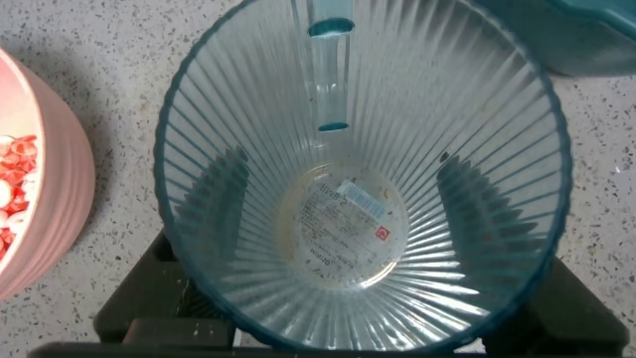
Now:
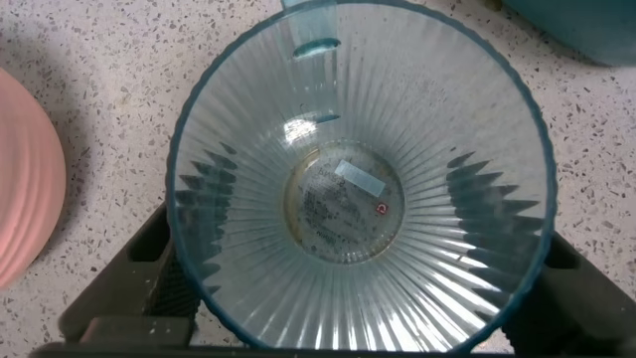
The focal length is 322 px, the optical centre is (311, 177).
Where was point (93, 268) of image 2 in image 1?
[118, 257]
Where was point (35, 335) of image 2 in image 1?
[67, 317]
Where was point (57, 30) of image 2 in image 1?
[81, 44]
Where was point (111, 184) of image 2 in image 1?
[132, 182]
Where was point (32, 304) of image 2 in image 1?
[63, 289]
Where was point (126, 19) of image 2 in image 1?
[144, 33]
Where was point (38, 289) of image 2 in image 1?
[68, 276]
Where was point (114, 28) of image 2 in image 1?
[133, 41]
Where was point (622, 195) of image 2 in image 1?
[583, 188]
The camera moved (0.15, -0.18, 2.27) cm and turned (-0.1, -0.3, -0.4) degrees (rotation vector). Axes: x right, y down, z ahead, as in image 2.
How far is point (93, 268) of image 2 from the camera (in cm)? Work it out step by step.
In image 1: (118, 257)
Lens distortion: small
Corrected for the turn = (118, 257) rotated by (0.1, 0.3, 0.4) degrees = (120, 255)
Disparity in x = 120 - 93 = 27 px
Pixels from centre = 120 - 311 = -191 px
Depth = (focal length · move right - pixels from centre · move ahead) / disparity = (322 · 0.15 - (-191) · 2.27) / 27 = (48.3 - (-433.57)) / 27 = 481.87 / 27 = 17.8 cm
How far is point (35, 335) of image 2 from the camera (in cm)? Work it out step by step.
In image 1: (67, 317)
Lens distortion: small
Corrected for the turn = (67, 317) rotated by (0.1, 0.3, 0.4) degrees = (69, 314)
Disparity in x = 69 - 35 = 34 px
Pixels from centre = 69 - 311 = -242 px
Depth = (focal length · move right - pixels from centre · move ahead) / disparity = (322 · 0.15 - (-242) · 2.27) / 34 = (48.3 - (-549.34)) / 34 = 597.64 / 34 = 17.6 cm
